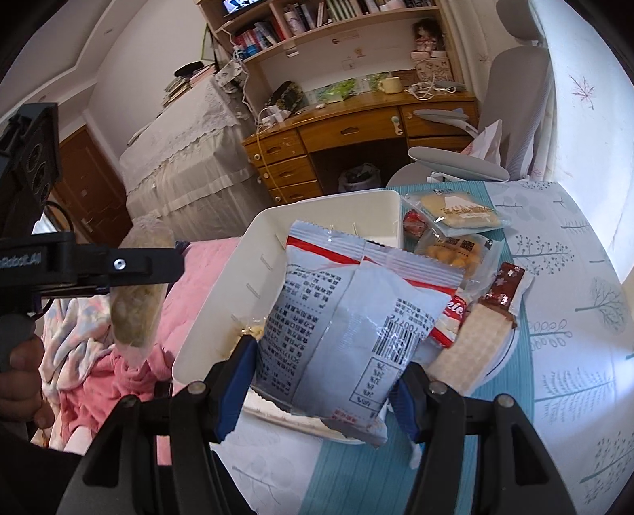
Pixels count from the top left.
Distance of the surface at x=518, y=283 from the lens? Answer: I'd say 24.0 centimeters.
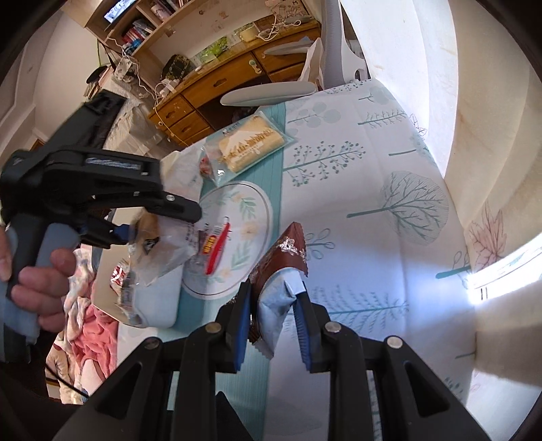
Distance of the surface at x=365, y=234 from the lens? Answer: I'd say 21.9 centimeters.
